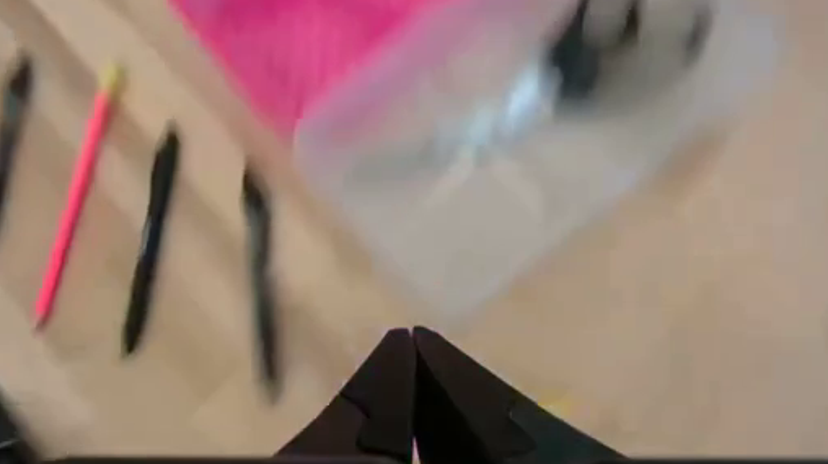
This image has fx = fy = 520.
Operator: If this photo were mirrored left to right, would the black pen near column 165, row 166 end up on the right half?
Robot: Yes
Operator: Suppose a robot drags the black pen near column 165, row 166 a little to the left. Relative to the image, is that toward the centre or away from the centre?
Robot: Away from the centre
